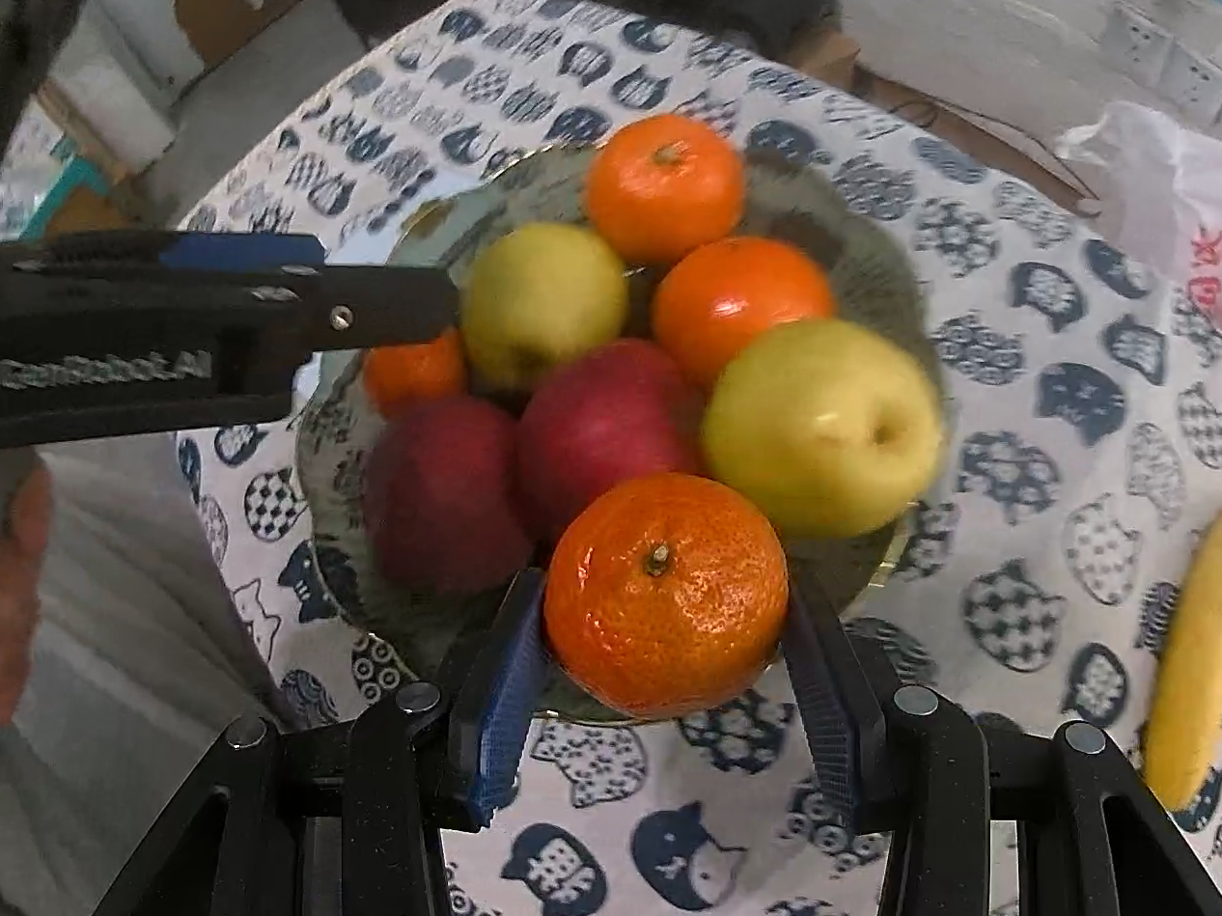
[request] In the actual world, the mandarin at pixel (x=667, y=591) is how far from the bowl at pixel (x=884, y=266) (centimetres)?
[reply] 16.1 centimetres
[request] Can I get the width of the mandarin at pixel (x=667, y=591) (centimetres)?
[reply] 4.4 centimetres
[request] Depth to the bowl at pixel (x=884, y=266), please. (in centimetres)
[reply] 20.2 centimetres
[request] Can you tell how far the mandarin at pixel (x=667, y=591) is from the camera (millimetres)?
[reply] 94 millimetres
